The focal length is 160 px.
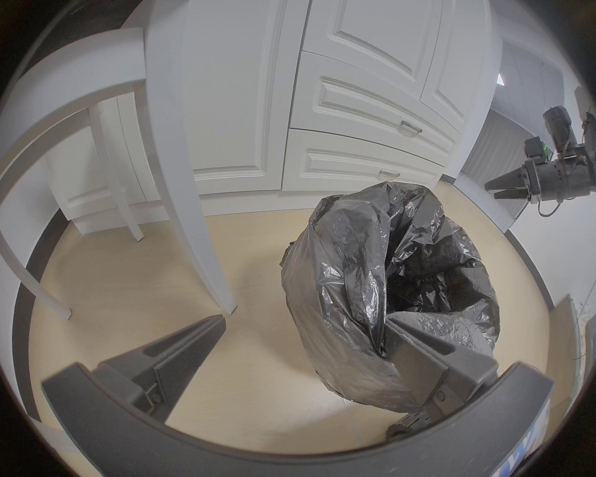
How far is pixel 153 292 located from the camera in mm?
279

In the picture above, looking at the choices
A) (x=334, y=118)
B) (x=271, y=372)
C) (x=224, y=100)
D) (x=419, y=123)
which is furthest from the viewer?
(x=419, y=123)

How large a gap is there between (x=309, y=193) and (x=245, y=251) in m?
0.28

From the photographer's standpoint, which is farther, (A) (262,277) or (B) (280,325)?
(A) (262,277)

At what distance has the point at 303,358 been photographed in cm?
25.6

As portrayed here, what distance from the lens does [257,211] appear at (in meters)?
0.52

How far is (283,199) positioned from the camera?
508 millimetres

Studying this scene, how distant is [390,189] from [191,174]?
194 millimetres

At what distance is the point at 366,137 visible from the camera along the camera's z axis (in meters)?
0.40

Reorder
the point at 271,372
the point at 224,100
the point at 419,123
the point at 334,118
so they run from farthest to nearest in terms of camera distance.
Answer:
1. the point at 419,123
2. the point at 334,118
3. the point at 224,100
4. the point at 271,372

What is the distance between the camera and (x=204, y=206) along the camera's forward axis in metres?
0.44

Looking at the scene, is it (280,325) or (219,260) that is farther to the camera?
(219,260)

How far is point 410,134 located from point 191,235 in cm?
66.1

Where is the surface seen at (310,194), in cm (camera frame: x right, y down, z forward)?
(4.3, -14.9, 52.2)

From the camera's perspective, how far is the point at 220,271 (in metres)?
0.20

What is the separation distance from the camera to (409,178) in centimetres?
57.4

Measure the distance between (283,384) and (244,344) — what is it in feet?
0.33

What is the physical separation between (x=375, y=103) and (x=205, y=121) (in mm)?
430

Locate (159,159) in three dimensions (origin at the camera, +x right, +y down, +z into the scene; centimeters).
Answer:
(-9.1, -5.3, 7.8)

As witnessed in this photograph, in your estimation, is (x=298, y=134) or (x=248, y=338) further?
(x=298, y=134)

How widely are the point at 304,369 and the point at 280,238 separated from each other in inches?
12.77

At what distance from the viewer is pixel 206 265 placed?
17.1cm

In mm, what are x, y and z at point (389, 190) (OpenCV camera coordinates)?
(102, -54, 159)
